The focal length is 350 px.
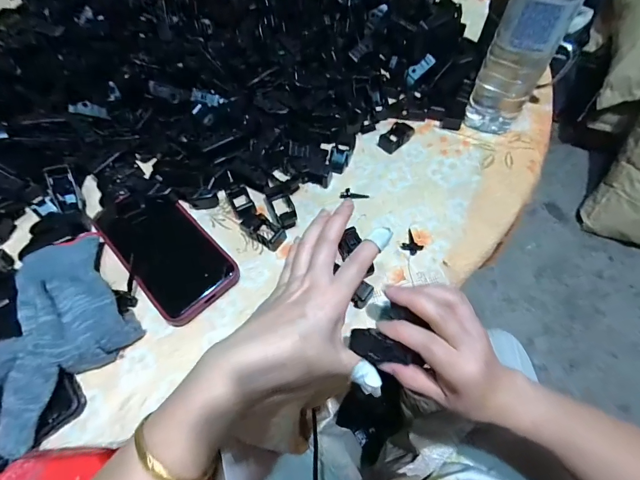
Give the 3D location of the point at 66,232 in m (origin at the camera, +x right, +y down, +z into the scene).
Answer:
(-0.257, -0.008, 0.361)

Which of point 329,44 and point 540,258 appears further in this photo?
point 540,258

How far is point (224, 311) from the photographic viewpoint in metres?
0.320

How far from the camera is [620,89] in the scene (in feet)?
4.064

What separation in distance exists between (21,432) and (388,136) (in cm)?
43.5

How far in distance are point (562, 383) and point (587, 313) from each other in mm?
248

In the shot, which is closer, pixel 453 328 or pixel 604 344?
pixel 453 328

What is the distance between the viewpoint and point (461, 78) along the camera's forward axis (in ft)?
1.340

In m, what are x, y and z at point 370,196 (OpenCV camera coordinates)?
(0.056, -0.048, 0.383)

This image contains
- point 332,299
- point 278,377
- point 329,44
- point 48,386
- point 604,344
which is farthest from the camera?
point 604,344

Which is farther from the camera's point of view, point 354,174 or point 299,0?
point 299,0

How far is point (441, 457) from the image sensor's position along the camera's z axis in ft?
1.580

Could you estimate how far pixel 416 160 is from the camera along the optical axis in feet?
1.346

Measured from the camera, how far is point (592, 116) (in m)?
1.438

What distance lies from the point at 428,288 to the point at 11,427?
1.082 feet

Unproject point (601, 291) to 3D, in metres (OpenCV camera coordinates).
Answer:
(0.967, 0.176, 1.155)

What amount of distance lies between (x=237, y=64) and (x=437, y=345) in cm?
36.9

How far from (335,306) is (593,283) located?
4.270 ft

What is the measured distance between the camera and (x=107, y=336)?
28.8 centimetres

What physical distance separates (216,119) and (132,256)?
176 millimetres

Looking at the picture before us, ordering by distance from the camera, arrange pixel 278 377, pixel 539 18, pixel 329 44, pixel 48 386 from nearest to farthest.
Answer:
pixel 278 377 → pixel 48 386 → pixel 539 18 → pixel 329 44

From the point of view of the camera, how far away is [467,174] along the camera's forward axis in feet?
1.292

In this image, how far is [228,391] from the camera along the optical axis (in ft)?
0.708
